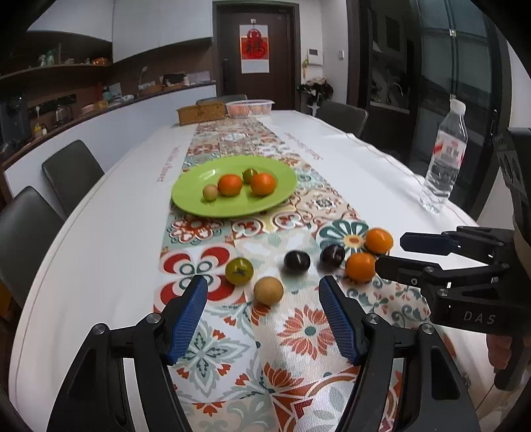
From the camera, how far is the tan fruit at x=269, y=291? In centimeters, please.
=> ~17.3 cm
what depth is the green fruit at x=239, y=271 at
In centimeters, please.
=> ~19.1 cm
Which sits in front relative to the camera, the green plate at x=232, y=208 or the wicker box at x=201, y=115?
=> the green plate
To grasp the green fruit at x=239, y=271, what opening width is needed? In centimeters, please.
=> ~2.9 cm
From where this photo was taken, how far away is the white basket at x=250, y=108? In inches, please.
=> ~36.8 in
